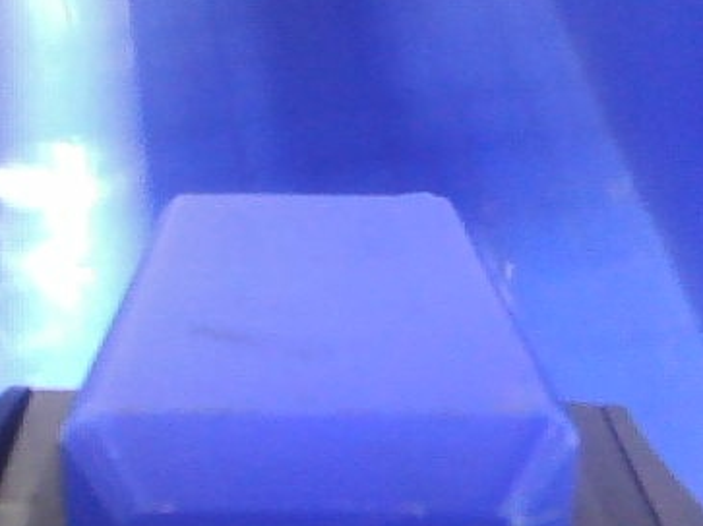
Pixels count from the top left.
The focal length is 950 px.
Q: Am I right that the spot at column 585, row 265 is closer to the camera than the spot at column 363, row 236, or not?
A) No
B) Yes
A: A) No
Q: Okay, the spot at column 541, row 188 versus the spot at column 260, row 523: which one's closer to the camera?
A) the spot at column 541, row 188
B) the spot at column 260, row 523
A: B) the spot at column 260, row 523
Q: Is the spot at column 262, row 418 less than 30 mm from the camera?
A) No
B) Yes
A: A) No
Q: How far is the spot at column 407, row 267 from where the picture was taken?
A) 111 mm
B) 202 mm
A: A) 111 mm
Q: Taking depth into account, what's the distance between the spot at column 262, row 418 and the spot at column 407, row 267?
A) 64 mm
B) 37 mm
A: B) 37 mm
